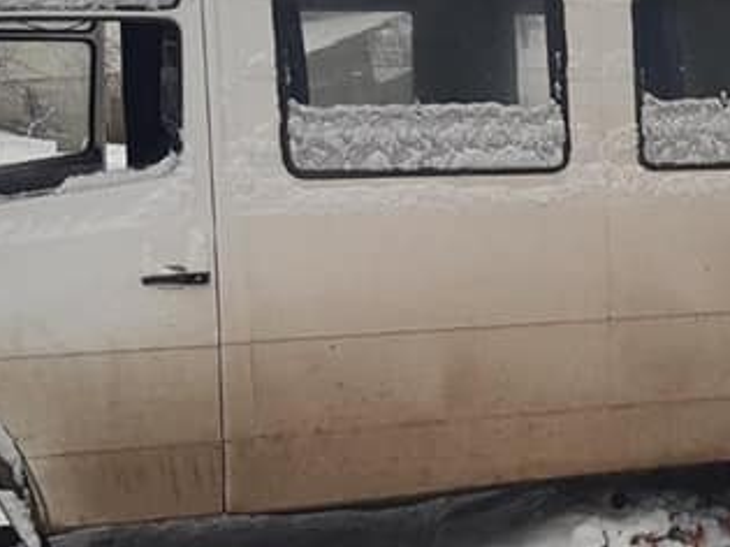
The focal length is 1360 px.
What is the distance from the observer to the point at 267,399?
5265mm

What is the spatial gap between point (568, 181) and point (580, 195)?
0.07 meters

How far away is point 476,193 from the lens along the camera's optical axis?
524 centimetres

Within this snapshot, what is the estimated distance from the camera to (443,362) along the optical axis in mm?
5303

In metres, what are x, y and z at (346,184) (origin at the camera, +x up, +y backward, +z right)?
(0.33, -5.19, -0.06)

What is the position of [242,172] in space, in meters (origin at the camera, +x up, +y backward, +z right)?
(0.37, -5.17, -0.43)

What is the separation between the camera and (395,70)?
5233mm

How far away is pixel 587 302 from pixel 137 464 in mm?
1784

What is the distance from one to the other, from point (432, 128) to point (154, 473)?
5.40 feet

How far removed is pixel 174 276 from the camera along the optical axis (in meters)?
5.18

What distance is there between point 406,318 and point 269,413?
62 centimetres

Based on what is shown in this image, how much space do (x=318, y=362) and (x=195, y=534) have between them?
189 centimetres

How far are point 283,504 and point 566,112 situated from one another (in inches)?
73.4

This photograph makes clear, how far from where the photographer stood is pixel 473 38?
5.26m

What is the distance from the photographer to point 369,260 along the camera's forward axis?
5.21 m

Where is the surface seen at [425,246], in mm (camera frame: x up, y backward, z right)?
(101, -5223, 235)

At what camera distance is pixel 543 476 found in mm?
5450

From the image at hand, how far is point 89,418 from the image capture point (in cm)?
525
